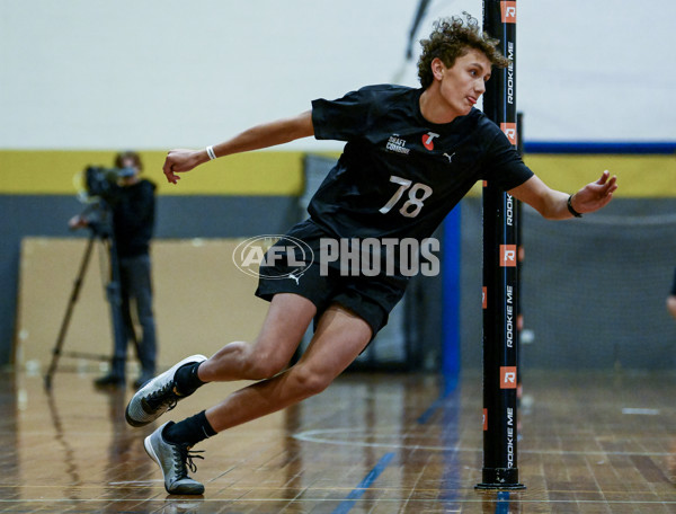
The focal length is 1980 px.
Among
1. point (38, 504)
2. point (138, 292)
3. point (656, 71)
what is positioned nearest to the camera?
point (38, 504)

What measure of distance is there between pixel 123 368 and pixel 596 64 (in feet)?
21.5

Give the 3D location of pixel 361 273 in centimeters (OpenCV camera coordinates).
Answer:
(8, 6, 706)

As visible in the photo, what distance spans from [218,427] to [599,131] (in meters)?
14.5

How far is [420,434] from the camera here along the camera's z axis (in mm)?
11109

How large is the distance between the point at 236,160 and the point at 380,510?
15475 mm

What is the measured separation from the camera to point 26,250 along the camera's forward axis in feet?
70.8

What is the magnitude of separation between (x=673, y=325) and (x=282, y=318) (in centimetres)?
1492

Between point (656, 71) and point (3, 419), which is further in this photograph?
point (656, 71)

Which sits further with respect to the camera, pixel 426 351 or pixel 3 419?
pixel 426 351

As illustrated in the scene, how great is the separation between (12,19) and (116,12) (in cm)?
115

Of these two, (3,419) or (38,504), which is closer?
(38,504)

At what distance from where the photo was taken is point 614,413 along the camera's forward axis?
13.7m

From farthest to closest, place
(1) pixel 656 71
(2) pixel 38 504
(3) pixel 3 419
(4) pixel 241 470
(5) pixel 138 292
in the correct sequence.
(1) pixel 656 71
(5) pixel 138 292
(3) pixel 3 419
(4) pixel 241 470
(2) pixel 38 504

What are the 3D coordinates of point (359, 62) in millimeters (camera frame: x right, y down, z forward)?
(237, -2101, 21422)

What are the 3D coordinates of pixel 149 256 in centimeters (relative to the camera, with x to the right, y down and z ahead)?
(-163, 0, 1714)

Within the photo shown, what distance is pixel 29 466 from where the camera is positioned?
8.81 metres

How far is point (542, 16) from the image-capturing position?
20.9 meters

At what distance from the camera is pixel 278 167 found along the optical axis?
71.7 ft

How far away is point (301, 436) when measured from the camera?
10883 millimetres

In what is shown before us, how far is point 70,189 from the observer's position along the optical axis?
22266 millimetres

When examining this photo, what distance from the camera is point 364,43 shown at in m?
21.4

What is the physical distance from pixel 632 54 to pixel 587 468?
41.9 feet
